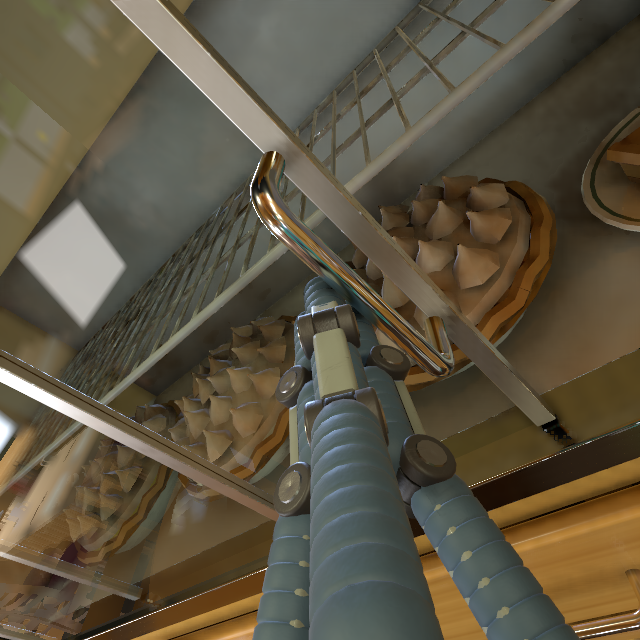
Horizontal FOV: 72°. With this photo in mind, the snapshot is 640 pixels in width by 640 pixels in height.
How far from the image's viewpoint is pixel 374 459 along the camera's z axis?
7.7 centimetres

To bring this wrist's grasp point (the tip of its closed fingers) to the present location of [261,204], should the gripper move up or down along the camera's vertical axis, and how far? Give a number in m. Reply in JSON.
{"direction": "up", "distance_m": 0.039}

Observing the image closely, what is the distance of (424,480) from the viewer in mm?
110

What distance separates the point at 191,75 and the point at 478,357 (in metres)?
0.186

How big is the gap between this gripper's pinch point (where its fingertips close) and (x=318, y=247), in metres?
0.037

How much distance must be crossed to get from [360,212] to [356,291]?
0.043 metres

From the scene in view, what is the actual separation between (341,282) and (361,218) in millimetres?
42

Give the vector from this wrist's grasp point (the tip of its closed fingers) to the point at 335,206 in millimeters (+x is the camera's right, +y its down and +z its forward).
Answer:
(2, -49, 7)

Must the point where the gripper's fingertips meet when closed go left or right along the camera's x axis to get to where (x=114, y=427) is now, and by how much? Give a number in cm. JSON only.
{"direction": "left", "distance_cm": 12.5}

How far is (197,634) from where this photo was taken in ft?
1.647

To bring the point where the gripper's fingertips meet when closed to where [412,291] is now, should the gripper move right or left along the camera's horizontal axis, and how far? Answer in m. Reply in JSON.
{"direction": "right", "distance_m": 0.040}

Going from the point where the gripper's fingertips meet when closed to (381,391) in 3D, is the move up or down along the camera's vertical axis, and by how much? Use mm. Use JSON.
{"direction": "down", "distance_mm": 21}

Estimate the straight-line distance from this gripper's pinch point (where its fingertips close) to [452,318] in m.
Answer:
0.075

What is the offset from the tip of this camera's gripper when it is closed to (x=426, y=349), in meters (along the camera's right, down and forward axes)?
(0.039, 0.011, 0.003)

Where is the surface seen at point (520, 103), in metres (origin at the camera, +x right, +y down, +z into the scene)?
(0.239, -0.258, 0.523)

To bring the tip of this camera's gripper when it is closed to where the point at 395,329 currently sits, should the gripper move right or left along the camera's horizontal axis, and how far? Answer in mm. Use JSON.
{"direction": "right", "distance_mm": 25}

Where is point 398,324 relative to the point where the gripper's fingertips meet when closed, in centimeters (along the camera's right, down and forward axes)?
(2.6, 0.0, -0.5)

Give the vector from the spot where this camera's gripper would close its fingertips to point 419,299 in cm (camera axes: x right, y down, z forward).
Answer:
(4.4, -1.1, 3.6)

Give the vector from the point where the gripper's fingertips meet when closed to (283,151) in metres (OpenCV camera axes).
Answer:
(-0.018, -0.066, -0.007)

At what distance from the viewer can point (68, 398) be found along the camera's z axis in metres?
0.245
